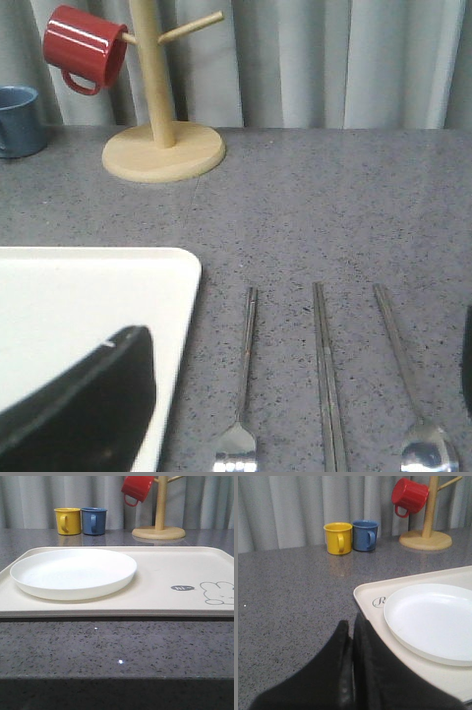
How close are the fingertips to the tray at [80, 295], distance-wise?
about 34.9 centimeters
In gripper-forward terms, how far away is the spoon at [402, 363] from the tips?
about 20.4 centimeters
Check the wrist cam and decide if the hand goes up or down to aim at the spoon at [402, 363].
down
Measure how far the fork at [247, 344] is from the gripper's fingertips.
about 26.4 centimeters
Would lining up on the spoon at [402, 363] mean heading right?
yes
